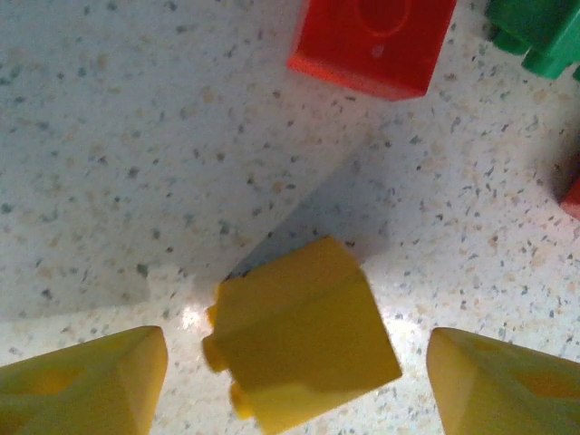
Query: Estimate the distance from the camera to the spot at (4, 304). In mm, please.
Result: 100 mm
Query: Measure the table at (136, 136) to the spot at (483, 362), straight line. In mm, please.
Result: 98 mm
Query: What's the spatial distance between the spot at (561, 28) and the yellow brick at (299, 331) (mm)?
Result: 90 mm
Query: What's the as-the-crow-flies distance from the spot at (75, 189) to the red brick at (372, 41) (mm)?
Result: 85 mm
Query: Tell me the distance from the viewpoint to the spot at (115, 242). In mm, please.
Result: 101 mm
